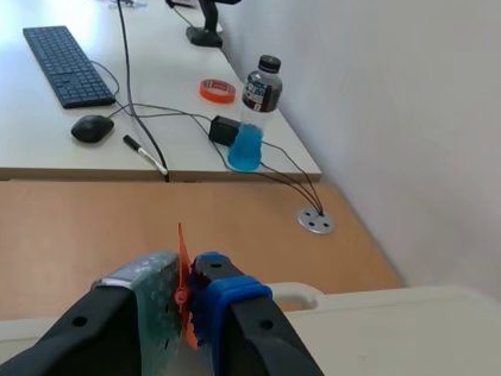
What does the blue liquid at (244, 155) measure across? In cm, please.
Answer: approximately 5.7 cm
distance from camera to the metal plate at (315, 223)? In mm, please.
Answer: approximately 886 mm
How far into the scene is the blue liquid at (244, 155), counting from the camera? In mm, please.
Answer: approximately 937 mm
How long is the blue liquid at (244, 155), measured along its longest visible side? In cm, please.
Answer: approximately 8.9 cm
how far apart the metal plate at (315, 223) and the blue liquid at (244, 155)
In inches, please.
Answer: approximately 7.9 in
